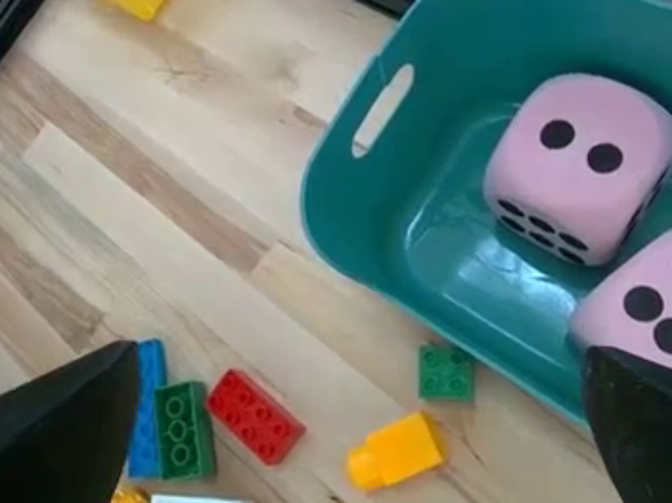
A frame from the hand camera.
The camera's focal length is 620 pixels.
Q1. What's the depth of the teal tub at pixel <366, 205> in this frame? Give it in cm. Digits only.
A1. 38.7

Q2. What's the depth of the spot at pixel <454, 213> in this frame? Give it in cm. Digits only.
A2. 42.4

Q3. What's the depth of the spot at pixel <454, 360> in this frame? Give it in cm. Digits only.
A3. 38.6

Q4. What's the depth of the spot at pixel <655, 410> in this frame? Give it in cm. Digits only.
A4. 8.9

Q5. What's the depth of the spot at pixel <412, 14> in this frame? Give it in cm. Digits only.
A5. 33.6

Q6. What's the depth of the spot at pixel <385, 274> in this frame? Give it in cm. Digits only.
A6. 40.6

